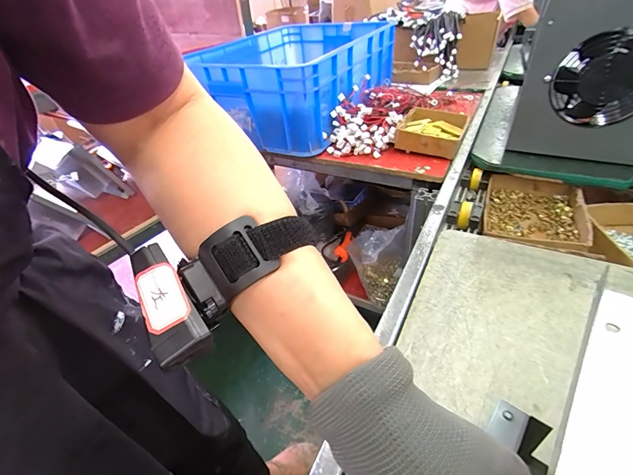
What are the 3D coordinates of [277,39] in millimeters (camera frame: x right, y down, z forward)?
(-139, -705, 1200)

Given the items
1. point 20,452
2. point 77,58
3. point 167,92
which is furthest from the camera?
point 20,452

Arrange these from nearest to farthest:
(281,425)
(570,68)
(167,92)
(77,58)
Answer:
(77,58) < (167,92) < (570,68) < (281,425)

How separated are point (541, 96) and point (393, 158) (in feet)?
0.94

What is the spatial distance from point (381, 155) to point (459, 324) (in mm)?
479

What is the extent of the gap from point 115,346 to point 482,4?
5.967 ft

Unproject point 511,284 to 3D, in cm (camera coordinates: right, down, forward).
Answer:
(24.3, 5.8, 41.9)

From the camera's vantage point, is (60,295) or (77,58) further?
(60,295)

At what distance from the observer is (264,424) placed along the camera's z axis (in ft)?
3.43

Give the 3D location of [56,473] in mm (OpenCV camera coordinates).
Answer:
(-196, 177, 253)

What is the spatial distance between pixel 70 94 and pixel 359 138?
63.8cm

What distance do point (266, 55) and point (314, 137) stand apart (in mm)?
558

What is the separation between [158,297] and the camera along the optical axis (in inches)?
7.32

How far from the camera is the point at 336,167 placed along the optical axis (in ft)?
2.59

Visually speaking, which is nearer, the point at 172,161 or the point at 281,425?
the point at 172,161

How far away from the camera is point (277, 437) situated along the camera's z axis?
1004 mm

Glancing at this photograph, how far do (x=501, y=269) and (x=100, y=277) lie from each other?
1.579 ft

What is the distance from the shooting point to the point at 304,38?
115.9 centimetres

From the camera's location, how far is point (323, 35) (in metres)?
1.14

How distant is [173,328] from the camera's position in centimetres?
18.0

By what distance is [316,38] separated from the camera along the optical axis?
1.14 meters

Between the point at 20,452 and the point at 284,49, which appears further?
the point at 284,49

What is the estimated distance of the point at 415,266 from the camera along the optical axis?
45.0cm
